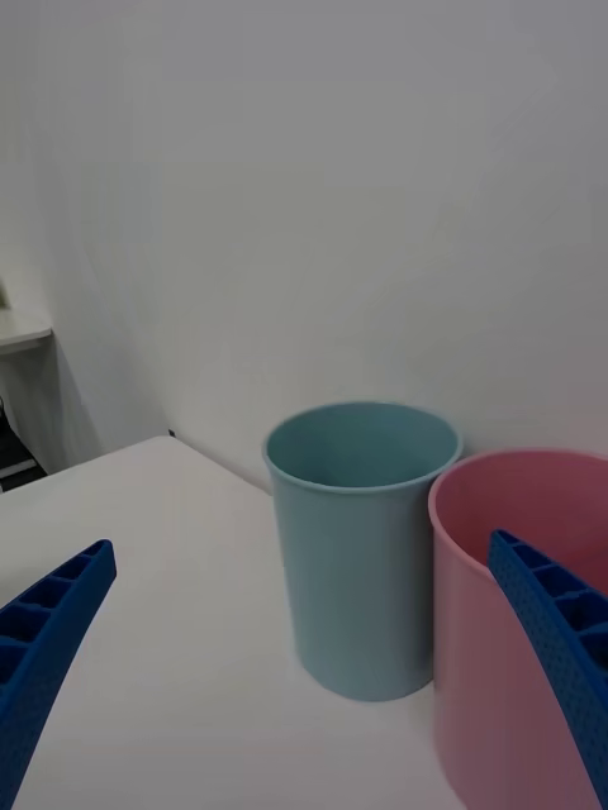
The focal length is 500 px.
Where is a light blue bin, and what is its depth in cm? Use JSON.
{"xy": [361, 546], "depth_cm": 36.3}
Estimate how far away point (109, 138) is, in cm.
82.2
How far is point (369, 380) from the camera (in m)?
0.525
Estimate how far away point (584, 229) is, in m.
0.326
